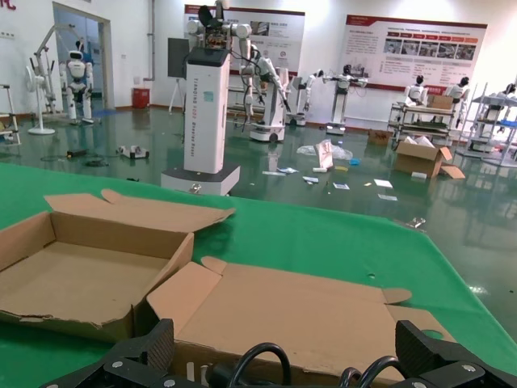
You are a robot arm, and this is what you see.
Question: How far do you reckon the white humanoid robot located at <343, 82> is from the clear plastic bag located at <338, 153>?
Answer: The 3D distance between the white humanoid robot located at <343, 82> and the clear plastic bag located at <338, 153> comes to 212.5 cm.

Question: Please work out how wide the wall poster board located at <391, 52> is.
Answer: Width-wise, the wall poster board located at <391, 52> comes in at 115.8 cm.

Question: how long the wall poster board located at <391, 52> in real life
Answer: At its longest, the wall poster board located at <391, 52> measures roughly 255.4 cm.

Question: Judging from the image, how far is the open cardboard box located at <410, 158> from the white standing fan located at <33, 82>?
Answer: Straight-line distance, the open cardboard box located at <410, 158> to the white standing fan located at <33, 82>: 597.2 cm.

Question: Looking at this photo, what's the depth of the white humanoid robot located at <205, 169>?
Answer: The distance from the camera to the white humanoid robot located at <205, 169> is 267.8 cm.

